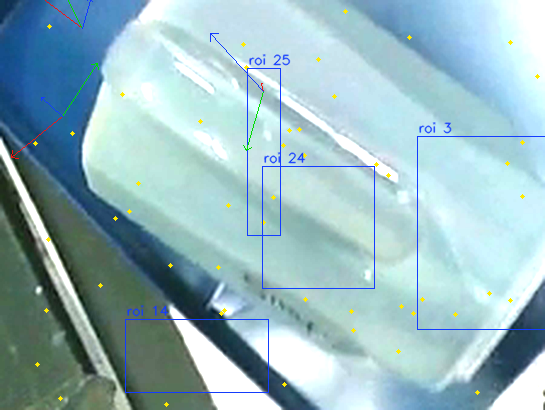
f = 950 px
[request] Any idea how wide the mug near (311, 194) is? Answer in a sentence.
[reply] The real-world width of the mug near (311, 194) is close to 3.0 inches.
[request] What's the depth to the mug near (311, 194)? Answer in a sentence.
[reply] From where the picture was taken, the mug near (311, 194) is about 8.5 inches away.
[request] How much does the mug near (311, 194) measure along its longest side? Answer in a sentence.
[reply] The overall length of the mug near (311, 194) works out to 4.5 inches.
